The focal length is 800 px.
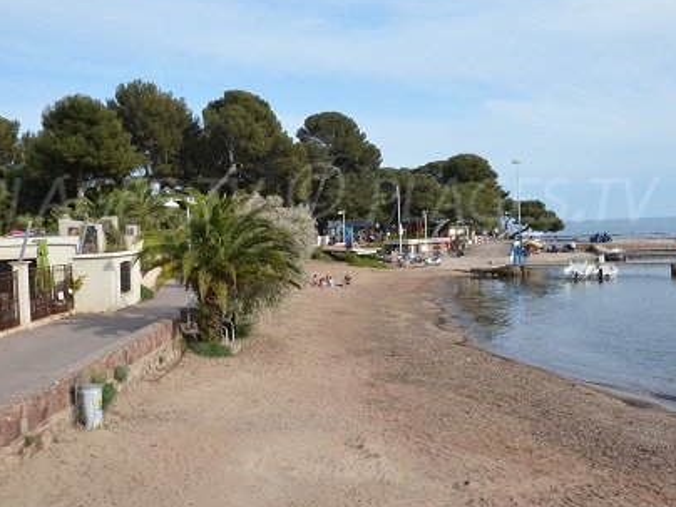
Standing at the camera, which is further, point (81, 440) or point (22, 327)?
point (22, 327)

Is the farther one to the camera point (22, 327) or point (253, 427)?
point (22, 327)

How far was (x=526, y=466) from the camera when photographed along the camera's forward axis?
463 inches

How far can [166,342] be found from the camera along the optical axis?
17.4 metres

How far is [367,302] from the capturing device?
40695 millimetres

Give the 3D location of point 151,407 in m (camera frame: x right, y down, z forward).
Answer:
(-3.10, 2.56, 13.56)

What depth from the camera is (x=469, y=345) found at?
2721 centimetres

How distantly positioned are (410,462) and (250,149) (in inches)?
1771

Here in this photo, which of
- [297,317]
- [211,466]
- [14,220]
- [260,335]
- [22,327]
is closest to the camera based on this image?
[211,466]

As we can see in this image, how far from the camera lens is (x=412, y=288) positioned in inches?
1970

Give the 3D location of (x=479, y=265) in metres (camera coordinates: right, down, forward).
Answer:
(12.26, 1.01, 69.26)

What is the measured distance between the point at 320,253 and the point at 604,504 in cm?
5364

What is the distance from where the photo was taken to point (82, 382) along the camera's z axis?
1196 cm

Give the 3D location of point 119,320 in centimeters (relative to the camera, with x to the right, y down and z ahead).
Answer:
(-534, 163, 1994)

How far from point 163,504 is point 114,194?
23.5 metres

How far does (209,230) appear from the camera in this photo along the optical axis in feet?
59.7

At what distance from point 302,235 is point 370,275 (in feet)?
110

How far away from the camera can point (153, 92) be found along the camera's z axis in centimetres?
5238

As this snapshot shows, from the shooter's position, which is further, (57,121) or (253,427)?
(57,121)

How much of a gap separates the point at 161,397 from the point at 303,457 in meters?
3.97

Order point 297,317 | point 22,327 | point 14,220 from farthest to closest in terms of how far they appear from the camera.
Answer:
point 14,220, point 297,317, point 22,327

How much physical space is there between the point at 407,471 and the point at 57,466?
4496 millimetres

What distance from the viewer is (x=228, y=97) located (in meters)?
59.4
